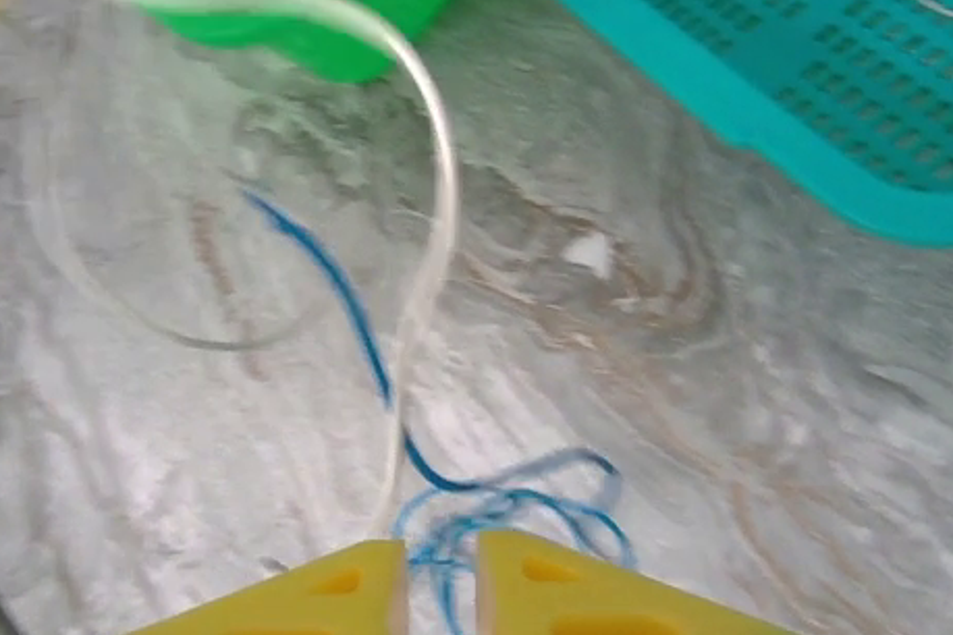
Would the teal basket near (943, 131) remain out ahead of the end effector after it moves 8.6 centimetres forward? Answer: Yep
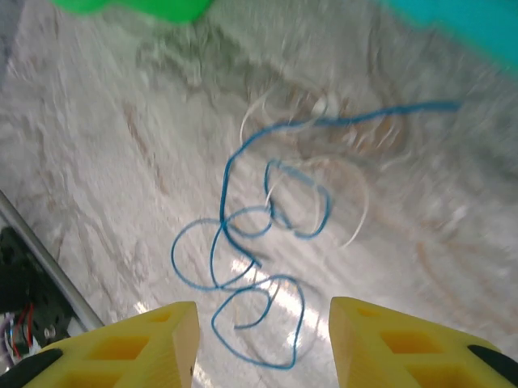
Would the teal basket near (482, 23) remain out ahead of the end effector after it moves 16 centimetres forward? Answer: Nope
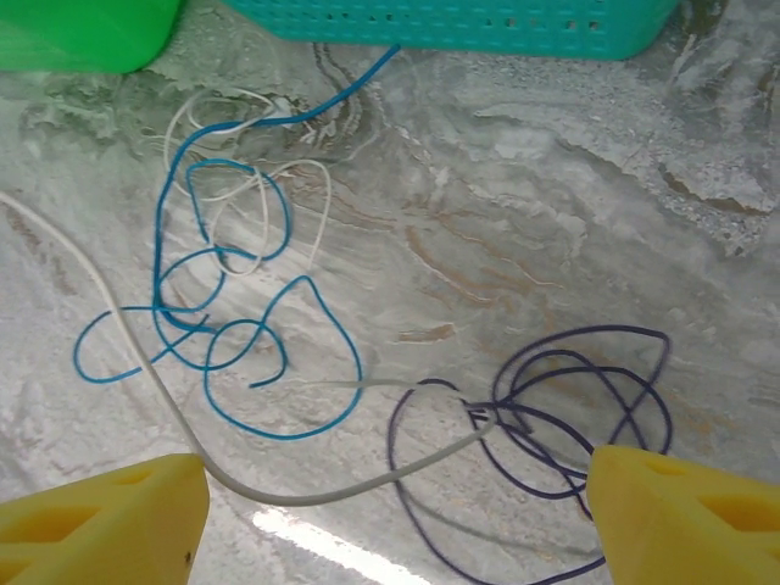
Would the green basket near (77, 35) remain out ahead of the end effector after it moves 10 centimetres forward? Answer: Yep
